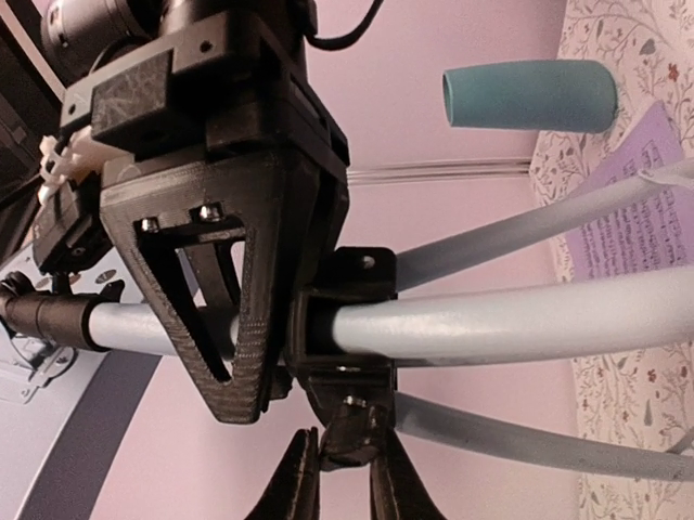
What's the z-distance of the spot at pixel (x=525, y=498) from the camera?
17.6 in.
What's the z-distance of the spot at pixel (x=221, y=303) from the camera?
5.2 in.
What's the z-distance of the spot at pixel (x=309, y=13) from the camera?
4.3 in.
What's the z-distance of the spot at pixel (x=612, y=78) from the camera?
13.0 in.
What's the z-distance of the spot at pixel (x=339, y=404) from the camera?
3.4 in.
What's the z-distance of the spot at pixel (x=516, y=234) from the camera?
5.1 in.
